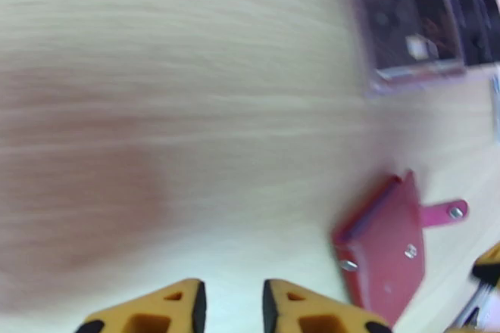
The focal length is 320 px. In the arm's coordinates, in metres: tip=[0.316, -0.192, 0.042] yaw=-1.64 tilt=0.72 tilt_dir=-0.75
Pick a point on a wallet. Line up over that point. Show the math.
Wallet: pixel (377, 244)
Where the gripper would land: (191, 257)
Error right in the picture ≈ 0.107 m
Error up in the picture ≈ -0.011 m, ignoring height (the point only appears above the landing spot because of the viewpoint)
Picture right, in the arm's axes = (cos(yaw), sin(yaw)) = (cos(-1.64), sin(-1.64)) = (-0.069, -0.998)
Picture up, in the arm's axes = (-sin(yaw), cos(yaw)) = (0.998, -0.069)
Move = error right × picture right + error up × picture up = 0.107 × (-0.069, -0.998) + (-0.011) × (0.998, -0.069) = (-0.018, -0.106) m
New position = tip + move = (0.316, -0.192) + (-0.018, -0.106) = (0.298, -0.298) m
Distance to move = √((-0.018)² + (-0.106)²) = 0.108 m
Lined up already (within 0.02 m)? 0.108 ≥ 0.02, so no
